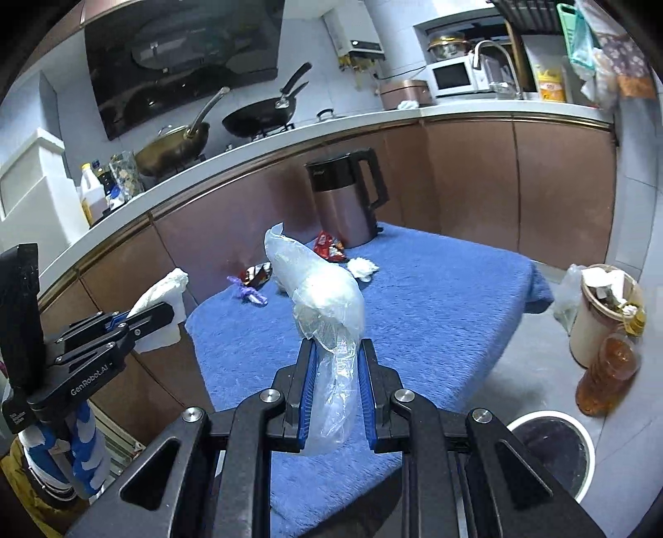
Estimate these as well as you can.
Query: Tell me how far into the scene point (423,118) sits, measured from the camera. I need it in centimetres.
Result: The depth is 97.2 centimetres.
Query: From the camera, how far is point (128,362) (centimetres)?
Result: The camera is 51.2 centimetres from point (128,362).
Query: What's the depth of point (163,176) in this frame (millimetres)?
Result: The camera is 695 millimetres from point (163,176).
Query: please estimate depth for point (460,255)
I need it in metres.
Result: The depth is 0.489 metres.
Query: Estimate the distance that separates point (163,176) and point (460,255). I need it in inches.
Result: Looks like 37.3 inches.
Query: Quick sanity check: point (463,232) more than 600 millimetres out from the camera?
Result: Yep
